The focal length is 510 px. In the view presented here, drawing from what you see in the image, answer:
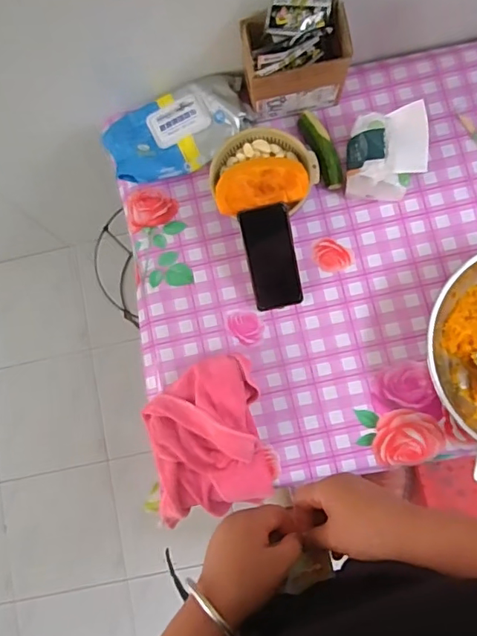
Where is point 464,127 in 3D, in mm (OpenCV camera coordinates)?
(369, -311, 830)

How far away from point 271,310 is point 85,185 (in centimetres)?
76.9

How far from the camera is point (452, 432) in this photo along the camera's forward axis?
769mm

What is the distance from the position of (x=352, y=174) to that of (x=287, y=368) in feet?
1.057

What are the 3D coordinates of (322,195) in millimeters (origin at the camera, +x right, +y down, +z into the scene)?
(138, -201, 837)

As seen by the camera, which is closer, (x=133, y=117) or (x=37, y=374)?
(x=133, y=117)

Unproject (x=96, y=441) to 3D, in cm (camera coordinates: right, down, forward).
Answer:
(-37.2, 32.4, 132.9)

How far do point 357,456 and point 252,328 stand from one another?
0.253 metres

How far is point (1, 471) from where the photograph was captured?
131.8cm

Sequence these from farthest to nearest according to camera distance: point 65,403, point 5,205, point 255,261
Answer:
point 65,403 > point 5,205 > point 255,261

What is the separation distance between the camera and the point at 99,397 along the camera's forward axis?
1318mm

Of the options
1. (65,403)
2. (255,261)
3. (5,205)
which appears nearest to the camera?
(255,261)

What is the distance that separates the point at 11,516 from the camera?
4.261 ft

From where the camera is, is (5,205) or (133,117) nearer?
(133,117)

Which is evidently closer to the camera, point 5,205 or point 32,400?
point 5,205

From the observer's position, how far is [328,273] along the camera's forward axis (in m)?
0.812

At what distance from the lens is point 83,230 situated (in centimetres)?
139.5

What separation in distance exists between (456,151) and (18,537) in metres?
1.323

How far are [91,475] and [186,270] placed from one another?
751mm

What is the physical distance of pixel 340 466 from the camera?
773 millimetres

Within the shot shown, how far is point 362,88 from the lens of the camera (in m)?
0.849

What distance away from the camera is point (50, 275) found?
140.6 cm

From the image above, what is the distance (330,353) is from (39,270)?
3.047 ft
